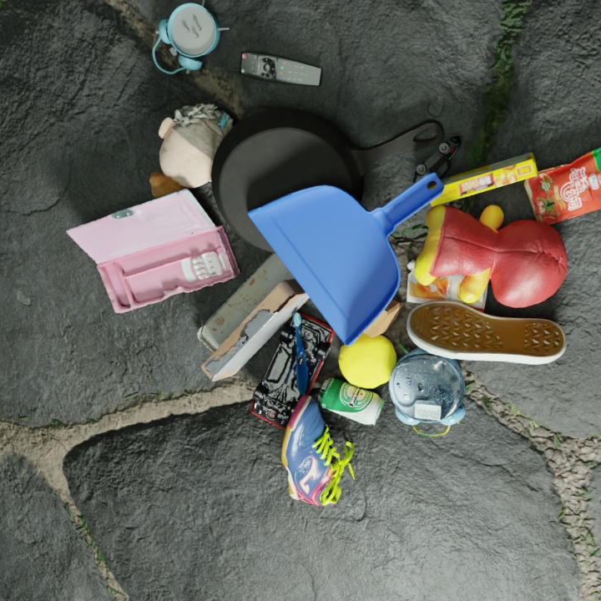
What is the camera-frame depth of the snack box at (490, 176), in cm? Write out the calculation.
Edges: (430, 202), (538, 170)
Real size across the view: about 15.8 cm
Size in pixels = sqrt((538 - 430)^2 + (202 - 170)^2) = 113 px
Focal length: about 770 px
Distance = focal length * real size / size in pixels = 770 * 15.8 / 113 = 107.7 cm
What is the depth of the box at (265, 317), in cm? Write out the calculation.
Edges: (292, 275), (201, 367)
Real size across the view: about 20.5 cm
Size in pixels = sqrt((292 - 201)^2 + (367 - 275)^2) = 129 px
Distance = focal length * real size / size in pixels = 770 * 20.5 / 129 = 122.4 cm
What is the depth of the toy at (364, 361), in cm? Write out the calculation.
Edges: (337, 360), (397, 360)
Real size across the view: about 9.4 cm
Size in pixels = 397 - 337 = 60 px
Distance = focal length * real size / size in pixels = 770 * 9.4 / 60 = 120.6 cm
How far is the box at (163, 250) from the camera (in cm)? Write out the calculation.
Edges: (98, 271), (224, 230)
Real size across the view: about 21.4 cm
Size in pixels = sqrt((224 - 98)^2 + (271 - 230)^2) = 133 px
Distance = focal length * real size / size in pixels = 770 * 21.4 / 133 = 123.9 cm
